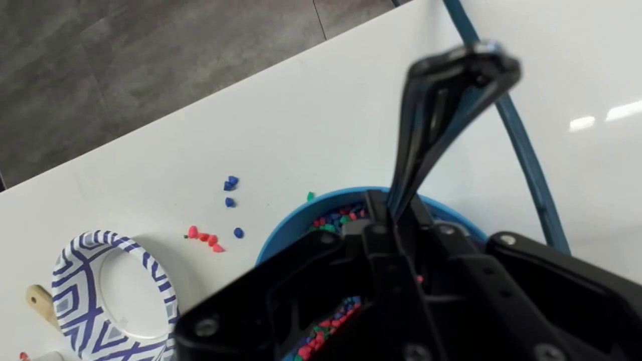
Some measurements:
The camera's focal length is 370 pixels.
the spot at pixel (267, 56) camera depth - 1250mm
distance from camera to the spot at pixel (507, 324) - 76mm
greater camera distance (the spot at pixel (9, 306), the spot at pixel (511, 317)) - the spot at pixel (9, 306)
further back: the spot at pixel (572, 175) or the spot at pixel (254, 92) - the spot at pixel (254, 92)
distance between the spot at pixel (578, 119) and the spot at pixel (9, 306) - 616mm
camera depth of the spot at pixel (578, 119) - 238mm
